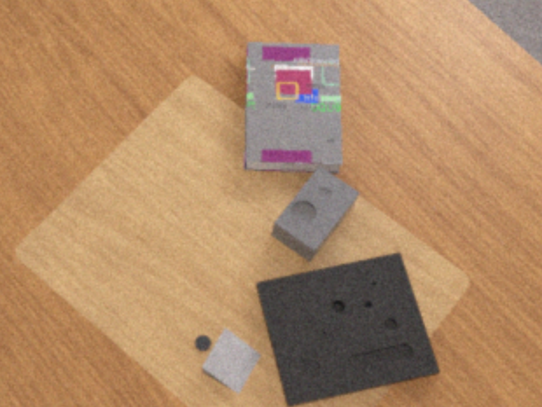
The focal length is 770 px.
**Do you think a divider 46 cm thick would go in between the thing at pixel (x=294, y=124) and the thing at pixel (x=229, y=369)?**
no

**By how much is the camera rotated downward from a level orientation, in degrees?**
65°

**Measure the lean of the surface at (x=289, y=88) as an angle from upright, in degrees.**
90°

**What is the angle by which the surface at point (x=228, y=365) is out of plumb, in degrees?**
60°

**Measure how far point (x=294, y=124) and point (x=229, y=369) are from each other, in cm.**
33 cm

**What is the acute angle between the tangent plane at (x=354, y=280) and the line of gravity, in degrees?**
90°

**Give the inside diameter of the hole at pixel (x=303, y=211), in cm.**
3 cm

